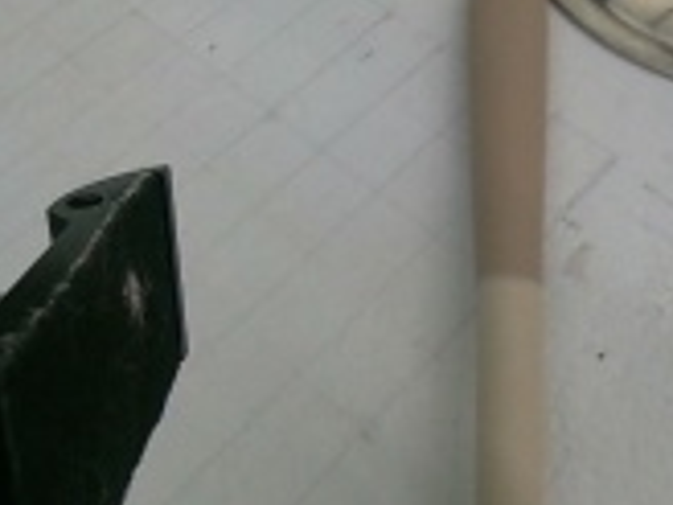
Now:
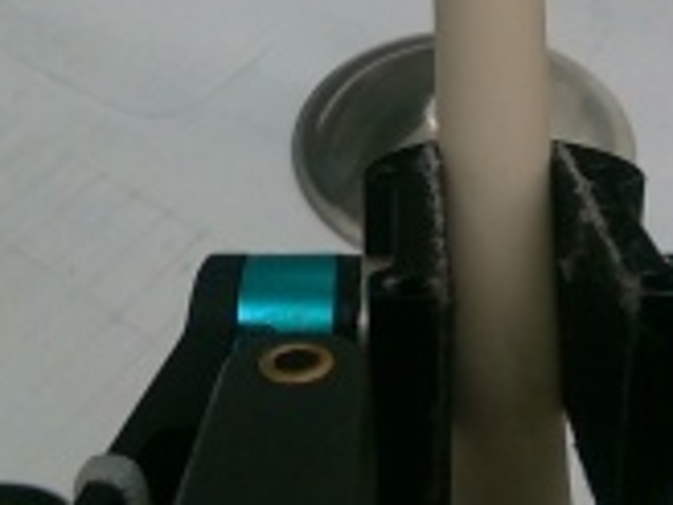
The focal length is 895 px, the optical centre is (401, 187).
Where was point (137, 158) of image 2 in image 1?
out of view
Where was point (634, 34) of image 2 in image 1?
out of view
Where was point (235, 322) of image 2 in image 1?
on the gripper
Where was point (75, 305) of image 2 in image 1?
[217, 93]
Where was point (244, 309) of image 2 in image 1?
on the gripper
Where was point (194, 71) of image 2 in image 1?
out of view
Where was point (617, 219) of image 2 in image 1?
on the gripper
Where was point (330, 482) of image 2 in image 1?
on the gripper
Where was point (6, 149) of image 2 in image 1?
out of view
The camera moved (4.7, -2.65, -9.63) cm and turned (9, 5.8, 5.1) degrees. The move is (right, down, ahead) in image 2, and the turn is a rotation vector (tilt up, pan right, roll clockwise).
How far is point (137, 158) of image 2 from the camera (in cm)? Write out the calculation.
Match in image 1: out of view, so can't triangulate
Depth ≈ 38.7 cm
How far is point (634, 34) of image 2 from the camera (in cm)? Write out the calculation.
Match in image 1: out of view, so can't triangulate
Depth ≈ 44.2 cm
